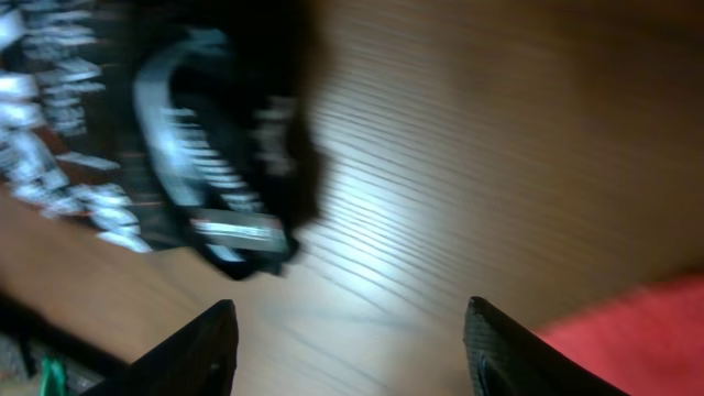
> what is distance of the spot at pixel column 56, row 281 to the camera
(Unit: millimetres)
Around 328 millimetres.
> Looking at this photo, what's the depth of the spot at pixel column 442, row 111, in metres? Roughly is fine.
Around 0.16 metres.
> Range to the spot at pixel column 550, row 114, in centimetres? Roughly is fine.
Around 15 centimetres.
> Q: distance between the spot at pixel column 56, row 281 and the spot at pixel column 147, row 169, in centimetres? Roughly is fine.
Around 23 centimetres.
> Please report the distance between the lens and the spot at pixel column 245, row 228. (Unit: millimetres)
Around 202 millimetres.
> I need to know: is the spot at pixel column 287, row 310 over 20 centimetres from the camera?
Yes.
